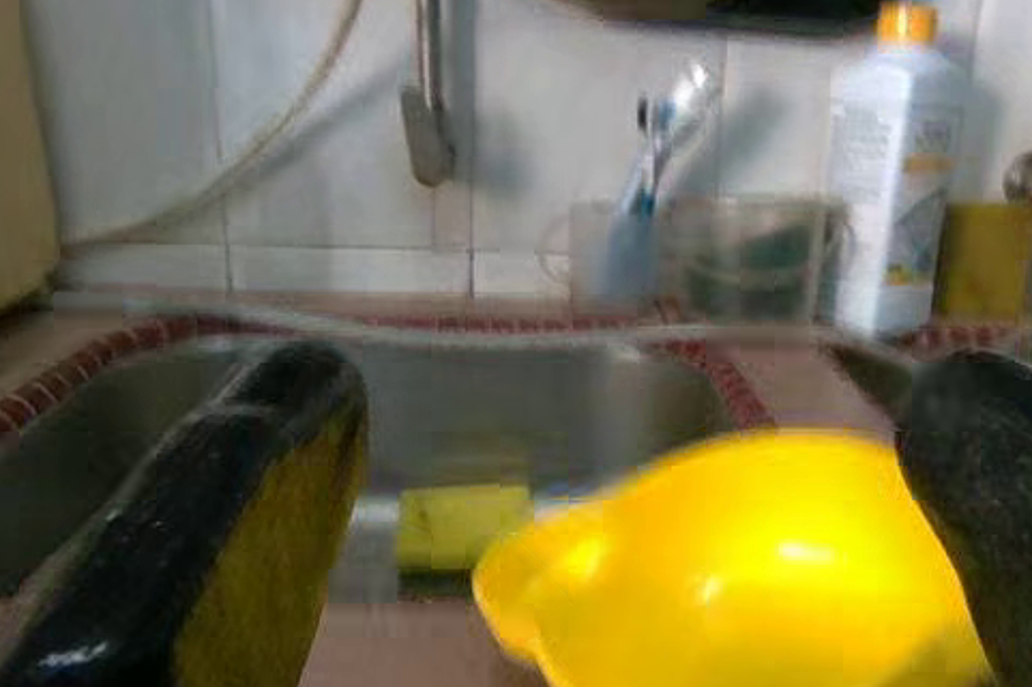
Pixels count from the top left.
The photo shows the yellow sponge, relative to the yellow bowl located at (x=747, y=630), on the left.
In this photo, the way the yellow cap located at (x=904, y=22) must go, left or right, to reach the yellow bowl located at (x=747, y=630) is left.
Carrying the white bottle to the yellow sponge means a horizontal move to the left in the frame.
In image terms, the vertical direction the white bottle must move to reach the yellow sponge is down.
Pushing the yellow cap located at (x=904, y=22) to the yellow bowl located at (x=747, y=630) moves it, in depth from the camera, closer
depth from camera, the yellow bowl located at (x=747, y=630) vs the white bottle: closer
